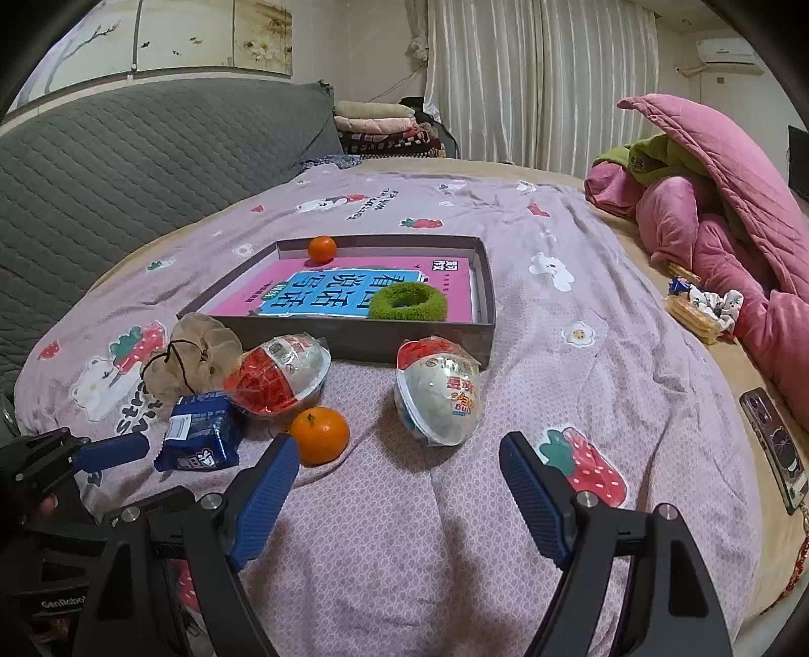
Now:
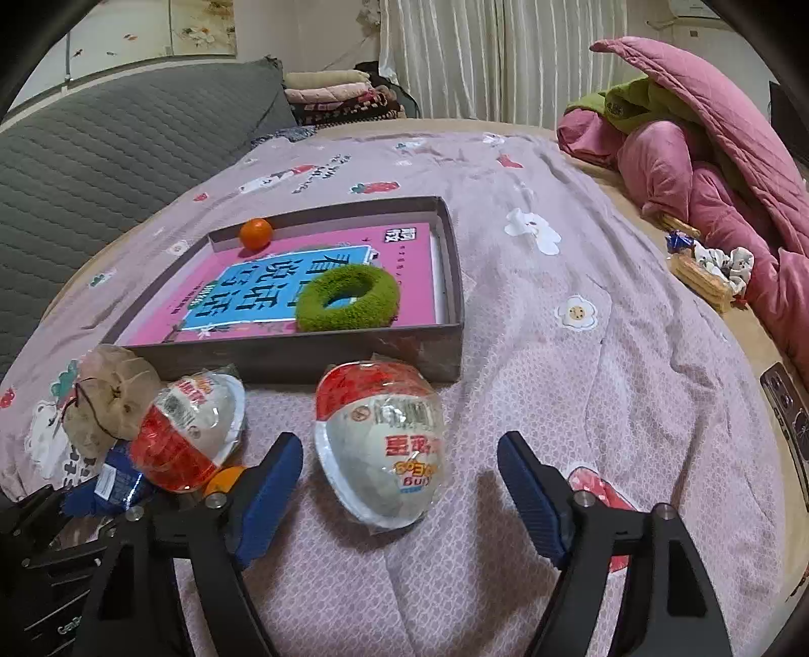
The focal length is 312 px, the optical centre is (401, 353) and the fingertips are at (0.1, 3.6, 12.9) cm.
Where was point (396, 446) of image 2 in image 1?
[453, 383]
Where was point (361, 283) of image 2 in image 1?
[417, 296]
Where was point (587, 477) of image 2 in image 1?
[577, 438]
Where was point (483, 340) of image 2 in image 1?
[506, 342]
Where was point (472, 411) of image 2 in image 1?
[496, 385]
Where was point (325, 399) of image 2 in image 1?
[404, 356]
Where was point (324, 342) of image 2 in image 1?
[396, 329]
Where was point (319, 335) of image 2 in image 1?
[392, 322]
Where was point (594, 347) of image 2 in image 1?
[589, 358]
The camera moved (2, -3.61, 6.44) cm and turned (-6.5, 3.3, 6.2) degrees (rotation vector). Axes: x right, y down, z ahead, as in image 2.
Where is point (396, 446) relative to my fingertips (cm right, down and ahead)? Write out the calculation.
Same point in image 1: (453, 383)
Lens distortion: small
With the camera's turn undone = (453, 383) rotated by (6.5, -3.3, -6.2) degrees = (436, 343)
Parallax in y = 343 − 446 = -103 px
Pixels from centre = 343 − 353 = -10 px
Depth = (focal length × move down − pixels from centre × move ahead) ÷ parallax = (312 × (-3.61) − (-10) × 6.44) ÷ (-103) = (-1126.32 − (-64.4)) ÷ (-103) = -1061.92 ÷ (-103) = 10.3 cm
Right of the camera = (x − centre x) × depth ÷ focal length = (396 − 401) × 10.3 ÷ 312 = -0.2 cm
Down from the camera = (y − centre y) × depth ÷ focal length = (446 − 353) × 10.3 ÷ 312 = 3.1 cm
From the fingertips = (right, down, depth) − fingertips = (-0.2, 3.1, 10.3) − (0.1, 3.6, 12.9) = (-0.3, -0.5, -2.6) cm
Between the fingers? maybe
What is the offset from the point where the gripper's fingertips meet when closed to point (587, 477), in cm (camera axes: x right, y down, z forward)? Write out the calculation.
Same point in image 1: (577, 438)
Lens distortion: too large to triangulate
Estimated depth ≈ 11.7 cm
Right of the camera ≈ 8.6 cm
Down from the camera ≈ 5.7 cm
From the fingertips = (right, down, depth) − fingertips = (8.6, 5.7, 11.7) − (0.1, 3.6, 12.9) = (8.5, 2.1, -1.2) cm
Between the fingers? no
